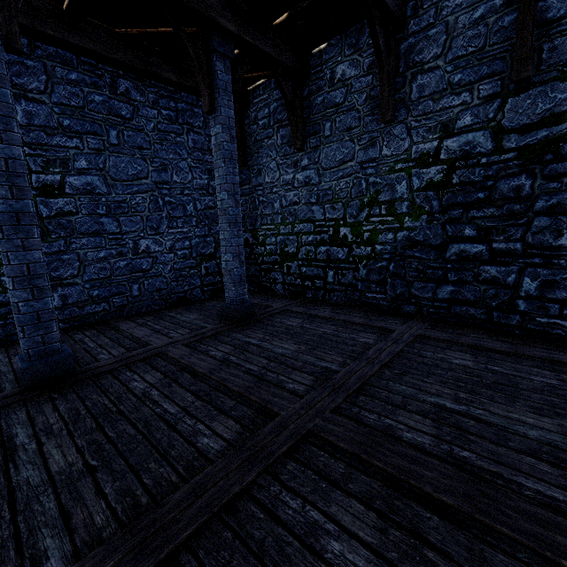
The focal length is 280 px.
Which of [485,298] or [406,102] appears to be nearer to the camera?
[485,298]

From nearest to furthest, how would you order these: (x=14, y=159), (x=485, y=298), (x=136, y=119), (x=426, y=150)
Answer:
(x=14, y=159), (x=485, y=298), (x=426, y=150), (x=136, y=119)

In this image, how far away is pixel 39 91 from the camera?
18.0 feet

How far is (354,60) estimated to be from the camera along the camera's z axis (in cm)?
601

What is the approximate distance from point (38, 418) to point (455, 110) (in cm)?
746

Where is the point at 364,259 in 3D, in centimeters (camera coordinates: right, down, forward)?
(188, -57, 659)

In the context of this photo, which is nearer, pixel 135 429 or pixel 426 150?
pixel 135 429

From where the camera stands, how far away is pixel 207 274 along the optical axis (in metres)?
8.57

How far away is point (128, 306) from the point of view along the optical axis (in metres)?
6.98

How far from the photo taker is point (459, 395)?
3.05m

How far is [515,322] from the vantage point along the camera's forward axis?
4.54 metres

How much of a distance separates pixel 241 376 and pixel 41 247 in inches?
119

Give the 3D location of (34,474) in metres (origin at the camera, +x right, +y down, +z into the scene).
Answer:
(-2.01, 1.54, 2.29)

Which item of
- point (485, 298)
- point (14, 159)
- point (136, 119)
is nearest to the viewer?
point (14, 159)

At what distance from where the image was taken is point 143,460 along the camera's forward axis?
2379 millimetres

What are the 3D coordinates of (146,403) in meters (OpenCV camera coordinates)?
(-1.56, 1.36, 3.22)

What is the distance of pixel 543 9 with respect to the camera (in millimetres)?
4090

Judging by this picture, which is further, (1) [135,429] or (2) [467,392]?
(2) [467,392]

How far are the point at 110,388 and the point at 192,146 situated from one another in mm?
6725

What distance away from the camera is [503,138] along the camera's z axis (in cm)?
461

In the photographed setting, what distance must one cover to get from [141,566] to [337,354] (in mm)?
3126

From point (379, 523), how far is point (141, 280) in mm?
7015

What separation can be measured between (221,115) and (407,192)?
393cm
